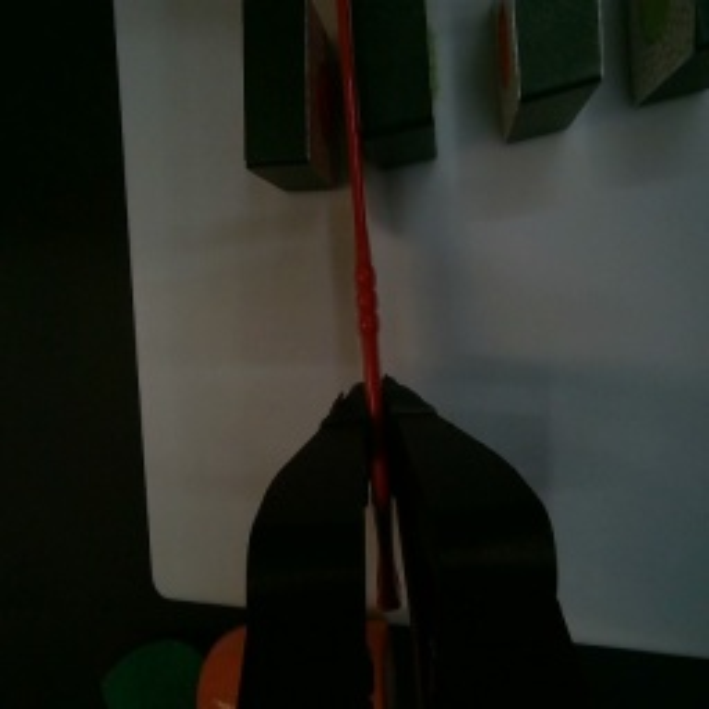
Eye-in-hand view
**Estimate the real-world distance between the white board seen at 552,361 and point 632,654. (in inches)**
3.4 inches

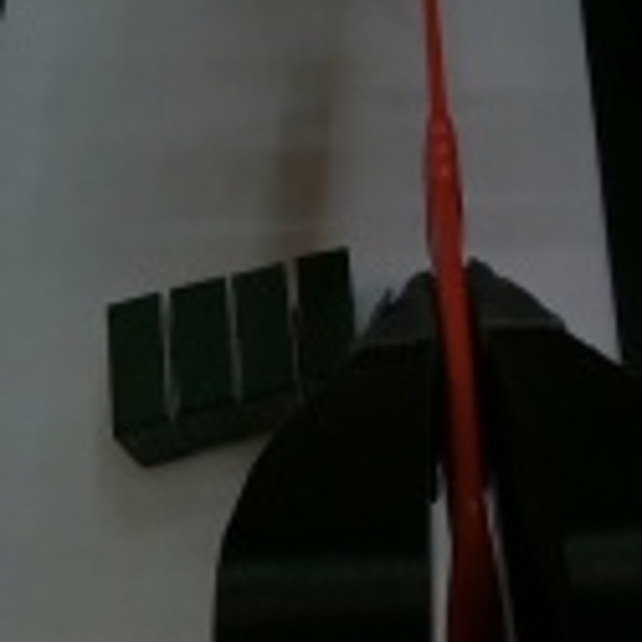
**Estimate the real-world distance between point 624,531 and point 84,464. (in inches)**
11.3 inches

